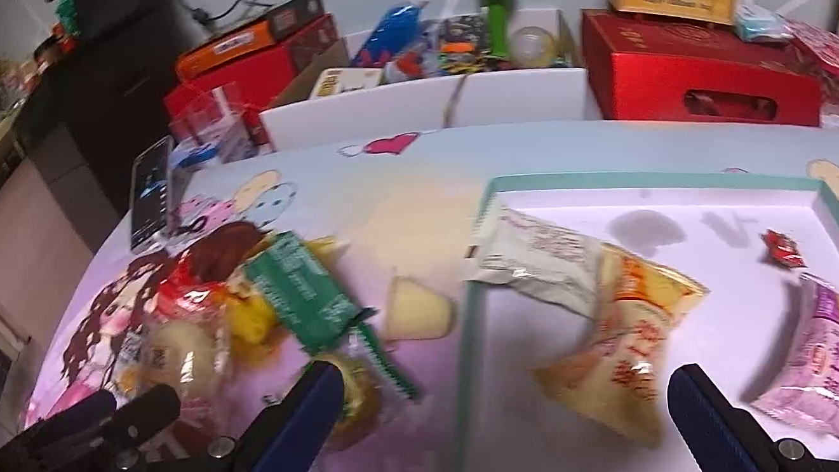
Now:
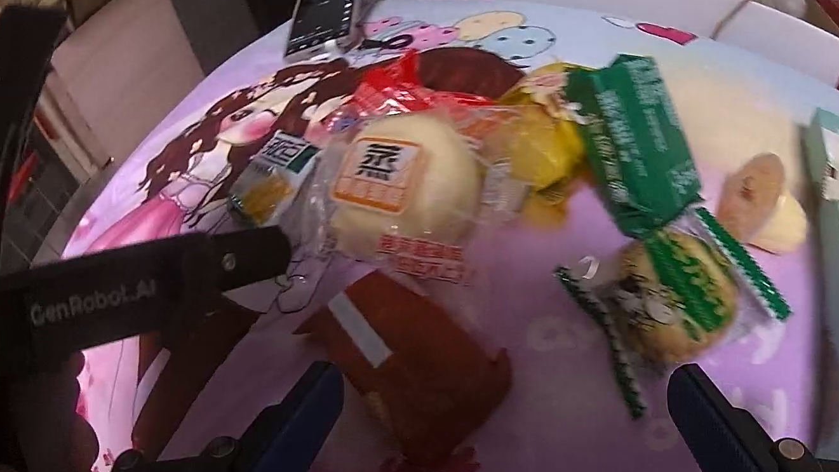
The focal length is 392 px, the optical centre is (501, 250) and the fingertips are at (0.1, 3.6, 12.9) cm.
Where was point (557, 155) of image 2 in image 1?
[257, 321]
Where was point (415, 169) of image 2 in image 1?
[173, 360]
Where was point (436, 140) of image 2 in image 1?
[183, 337]
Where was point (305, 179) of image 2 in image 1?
[140, 369]
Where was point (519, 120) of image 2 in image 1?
[228, 306]
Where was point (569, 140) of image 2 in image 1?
[259, 307]
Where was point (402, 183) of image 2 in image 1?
[169, 370]
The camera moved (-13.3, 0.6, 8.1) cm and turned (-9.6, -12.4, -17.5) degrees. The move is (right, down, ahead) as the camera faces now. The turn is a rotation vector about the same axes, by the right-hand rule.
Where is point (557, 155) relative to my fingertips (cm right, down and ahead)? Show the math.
Match in image 1: (257, 321)
Lens distortion: too large to triangulate
Depth ≈ 16.2 cm
Right of the camera = (x - centre x) × depth / focal length = (557 - 501) × 16.2 / 392 = 2.3 cm
Down from the camera = (y - centre y) × depth / focal length = (155 - 250) × 16.2 / 392 = -3.9 cm
Offset = (right, down, depth) - fingertips = (2.3, -3.9, 16.2) - (0.1, 3.6, 12.9) = (2.2, -7.5, 3.3) cm
Would the fingertips close on that exact spot? no
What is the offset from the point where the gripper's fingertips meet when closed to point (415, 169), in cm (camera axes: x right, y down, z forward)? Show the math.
Match in image 1: (173, 360)
Lens distortion: too large to triangulate
Depth ≈ 12.5 cm
Right of the camera ≈ -2.9 cm
Down from the camera ≈ -2.7 cm
Offset = (right, down, depth) - fingertips = (-2.9, -2.7, 12.5) - (0.1, 3.6, 12.9) = (-3.0, -6.3, -0.4) cm
Would the fingertips close on that exact spot? no
